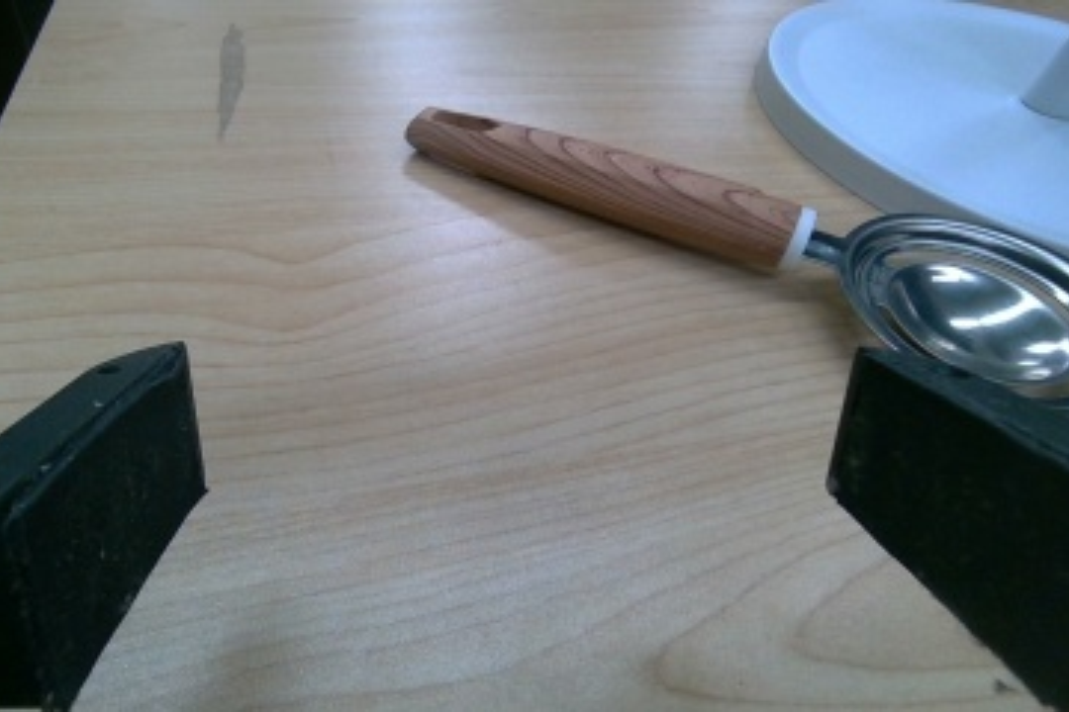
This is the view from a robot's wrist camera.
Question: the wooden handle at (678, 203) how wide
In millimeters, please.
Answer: 19 millimeters.

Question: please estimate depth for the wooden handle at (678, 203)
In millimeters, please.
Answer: 176 millimeters.

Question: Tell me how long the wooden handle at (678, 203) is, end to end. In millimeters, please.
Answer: 120 millimeters.

